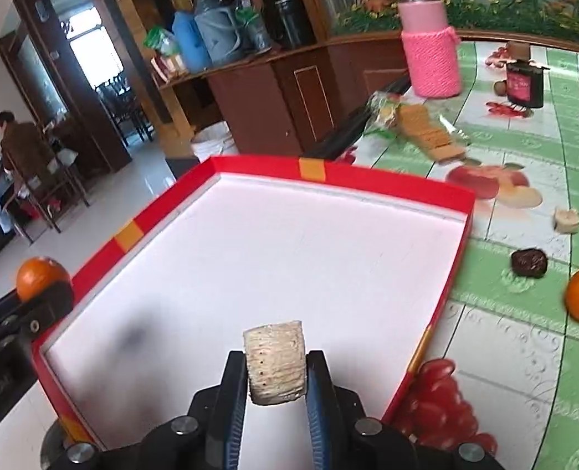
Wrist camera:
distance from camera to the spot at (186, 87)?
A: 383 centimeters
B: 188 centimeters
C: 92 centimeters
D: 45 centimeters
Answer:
B: 188 centimeters
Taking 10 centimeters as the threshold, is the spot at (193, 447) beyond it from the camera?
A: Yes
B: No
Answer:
B: No
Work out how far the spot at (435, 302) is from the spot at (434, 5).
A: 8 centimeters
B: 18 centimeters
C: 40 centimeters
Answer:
C: 40 centimeters
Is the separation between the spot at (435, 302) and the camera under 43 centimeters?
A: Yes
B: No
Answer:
A: Yes
